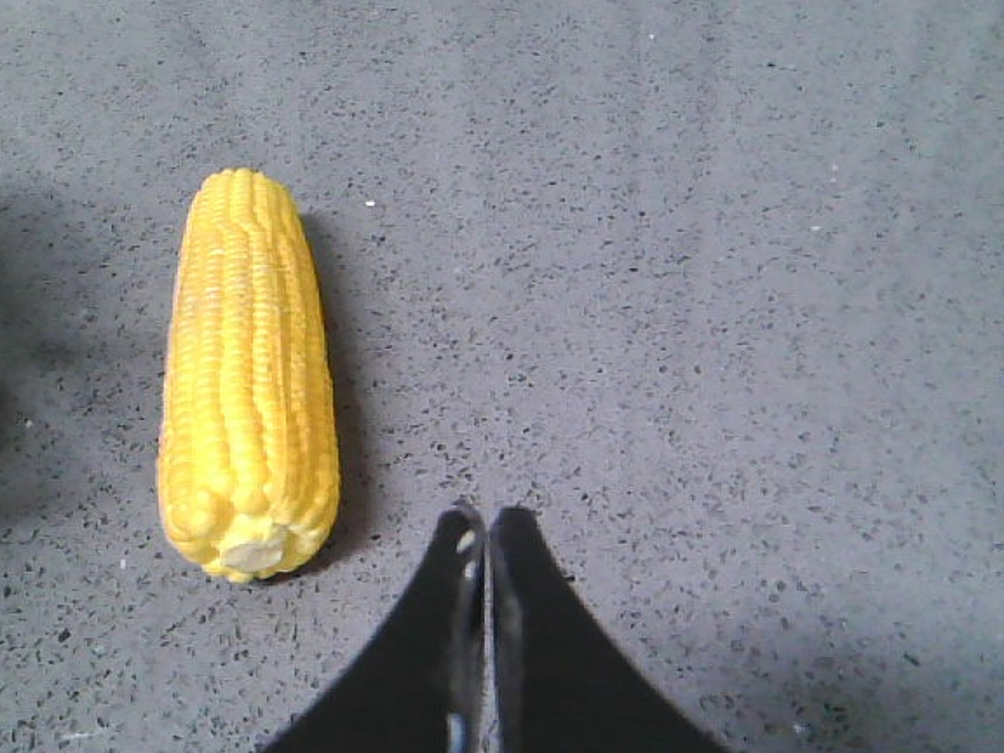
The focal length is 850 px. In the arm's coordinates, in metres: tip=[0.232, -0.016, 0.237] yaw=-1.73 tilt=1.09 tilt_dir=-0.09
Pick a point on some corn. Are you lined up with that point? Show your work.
Corn: at (250, 474)
Going straight down, the gripper lands: below the image
Offset right in the image ≈ -0.072 m
Offset up in the image ≈ 0.070 m
Image right, in the arm's axes = (cos(yaw), sin(yaw)) = (cos(-1.73), sin(-1.73)) = (-0.159, -0.987)
Image up, in the arm's axes = (-sin(yaw), cos(yaw)) = (0.987, -0.159)
Move = offset right × image right + offset up × image up = -0.072 × (-0.159, -0.987) + 0.070 × (0.987, -0.159) = (0.081, 0.060) m
Target = tip + move = (0.232, -0.016) + (0.081, 0.060) = (0.313, 0.044) m
Length of the move = √(0.081² + 0.060²) = 0.101 m
Lined up (within 0.02 m)? 0.101 ≥ 0.02, so no
